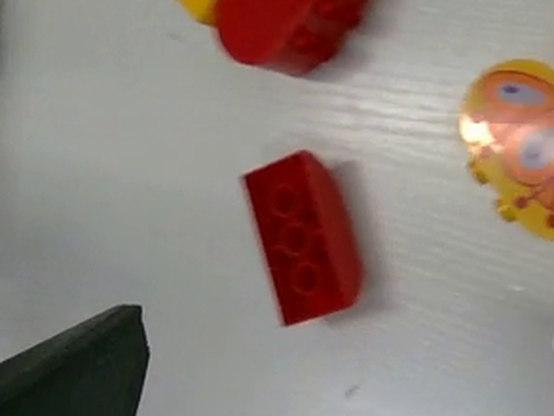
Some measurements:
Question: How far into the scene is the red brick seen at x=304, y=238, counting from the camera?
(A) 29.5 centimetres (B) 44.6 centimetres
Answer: A

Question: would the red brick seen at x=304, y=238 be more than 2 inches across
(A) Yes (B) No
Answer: B

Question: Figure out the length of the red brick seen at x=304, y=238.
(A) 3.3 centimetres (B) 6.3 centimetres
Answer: B

